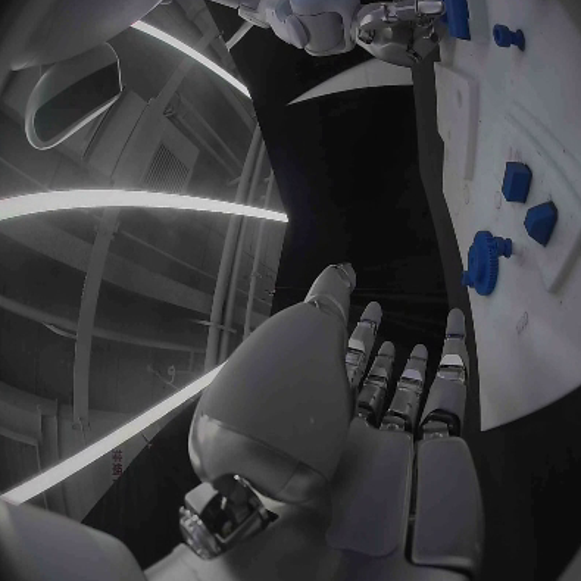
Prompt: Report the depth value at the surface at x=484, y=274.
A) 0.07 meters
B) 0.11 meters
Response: B

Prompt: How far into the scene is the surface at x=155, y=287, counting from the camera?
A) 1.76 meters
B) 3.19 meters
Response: A

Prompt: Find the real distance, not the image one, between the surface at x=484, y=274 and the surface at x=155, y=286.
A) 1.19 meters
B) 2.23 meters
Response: B

